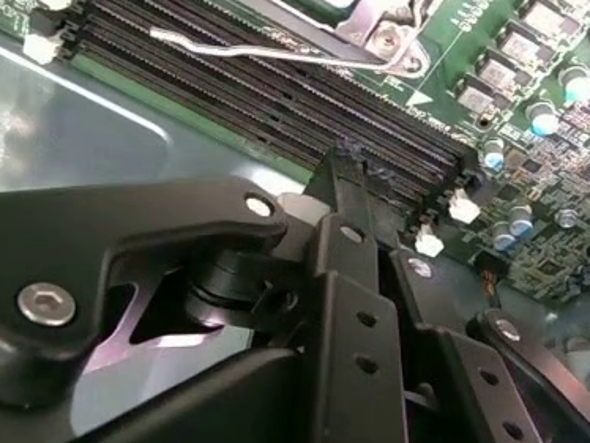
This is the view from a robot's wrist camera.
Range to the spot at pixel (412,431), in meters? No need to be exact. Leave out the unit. 0.09
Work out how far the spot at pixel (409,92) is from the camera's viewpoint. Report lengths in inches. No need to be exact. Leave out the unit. 8
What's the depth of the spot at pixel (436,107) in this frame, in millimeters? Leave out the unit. 209
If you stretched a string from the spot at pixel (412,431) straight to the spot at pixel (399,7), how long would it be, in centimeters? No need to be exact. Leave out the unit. 14
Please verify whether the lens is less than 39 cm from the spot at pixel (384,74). yes
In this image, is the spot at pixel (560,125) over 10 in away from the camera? no
